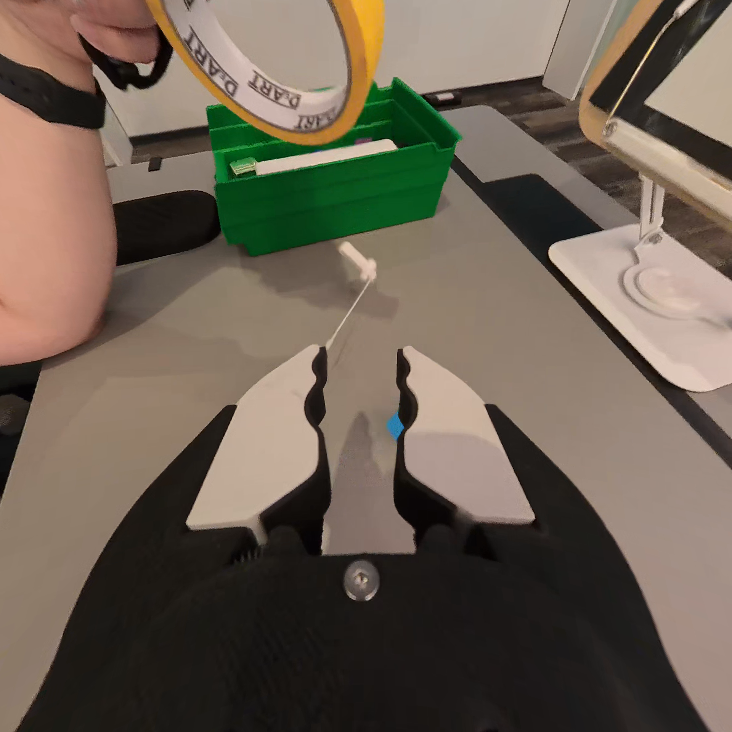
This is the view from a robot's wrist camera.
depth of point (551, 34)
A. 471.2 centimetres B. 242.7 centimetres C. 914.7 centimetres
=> B
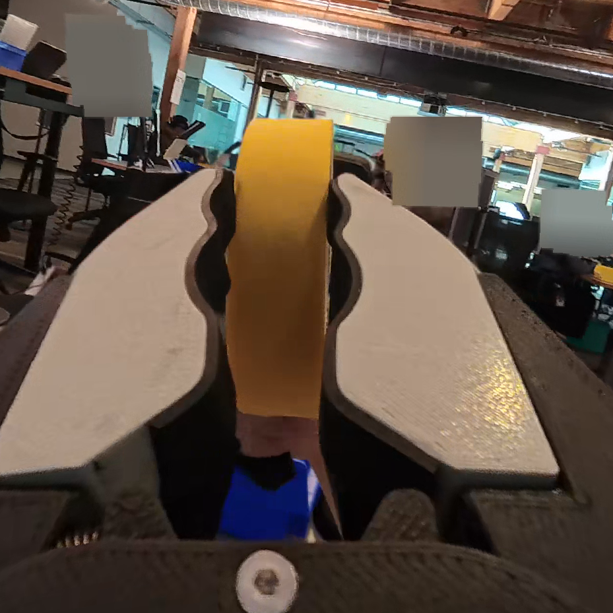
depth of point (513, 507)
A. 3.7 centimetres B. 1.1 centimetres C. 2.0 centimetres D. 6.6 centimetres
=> D
